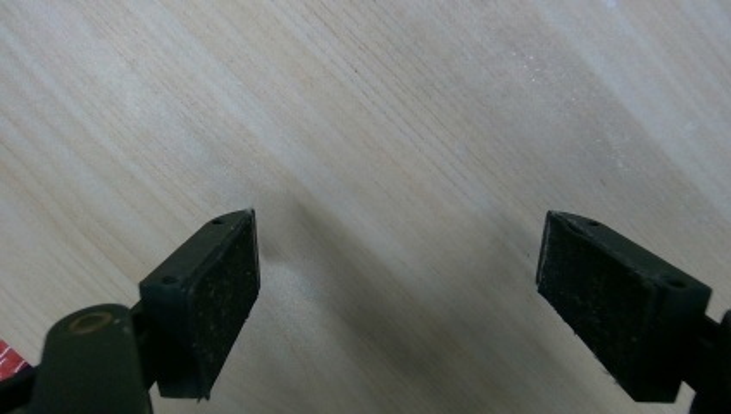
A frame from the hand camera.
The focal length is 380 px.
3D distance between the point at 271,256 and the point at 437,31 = 3.2 inches
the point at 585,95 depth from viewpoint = 4.2 inches
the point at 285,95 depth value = 4.3 inches
